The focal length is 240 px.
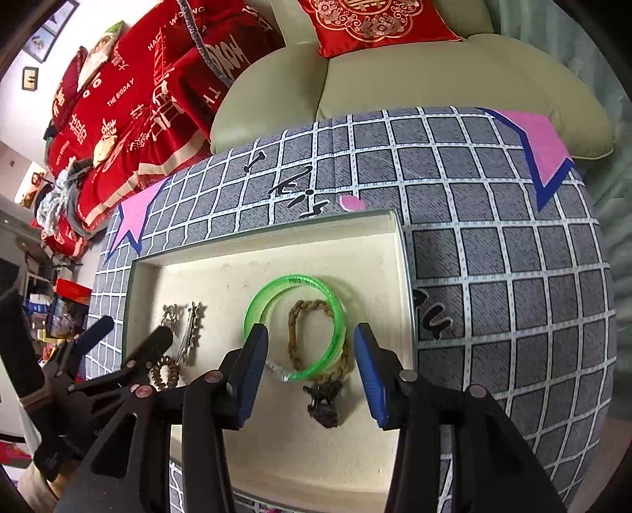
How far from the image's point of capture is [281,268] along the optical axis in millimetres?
196

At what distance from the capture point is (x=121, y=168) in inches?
29.57

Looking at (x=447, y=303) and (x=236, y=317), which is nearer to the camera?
(x=447, y=303)

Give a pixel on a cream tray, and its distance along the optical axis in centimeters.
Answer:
(276,240), 19.1 centimeters

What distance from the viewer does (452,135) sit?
0.177 m

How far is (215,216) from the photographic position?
0.243m

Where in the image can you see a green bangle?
(339, 321)

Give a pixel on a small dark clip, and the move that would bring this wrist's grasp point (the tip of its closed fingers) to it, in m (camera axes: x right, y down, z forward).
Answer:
(323, 402), offset (0.008, 0.052, 0.016)

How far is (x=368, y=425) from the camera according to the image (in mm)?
139

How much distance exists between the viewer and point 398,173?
0.609ft

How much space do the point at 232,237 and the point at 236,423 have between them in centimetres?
14.8

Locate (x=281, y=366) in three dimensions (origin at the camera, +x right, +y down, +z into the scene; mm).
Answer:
(-21, 71, 169)

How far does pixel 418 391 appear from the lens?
6.8 cm

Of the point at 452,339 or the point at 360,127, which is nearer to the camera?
the point at 452,339

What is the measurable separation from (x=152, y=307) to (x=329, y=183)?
24.2 cm

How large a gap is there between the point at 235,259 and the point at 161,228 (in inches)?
6.14

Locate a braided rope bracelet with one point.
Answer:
[316, 343]

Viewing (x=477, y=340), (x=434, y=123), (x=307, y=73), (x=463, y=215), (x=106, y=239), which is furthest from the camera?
(x=307, y=73)

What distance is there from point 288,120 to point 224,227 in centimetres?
27.0

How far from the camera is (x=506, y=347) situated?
0.399ft

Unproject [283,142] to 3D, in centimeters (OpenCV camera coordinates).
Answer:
(-2.9, -14.2, 24.3)
